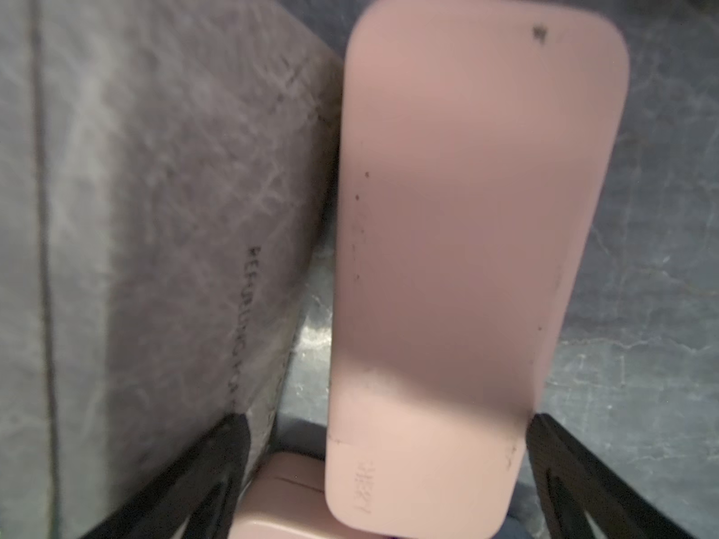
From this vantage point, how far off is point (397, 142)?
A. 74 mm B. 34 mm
A

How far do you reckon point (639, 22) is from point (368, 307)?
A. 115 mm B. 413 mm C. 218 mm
A

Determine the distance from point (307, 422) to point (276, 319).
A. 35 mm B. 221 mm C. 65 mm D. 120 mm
C

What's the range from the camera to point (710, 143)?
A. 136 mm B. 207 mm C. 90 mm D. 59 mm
C

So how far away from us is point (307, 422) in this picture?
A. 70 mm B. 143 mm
B

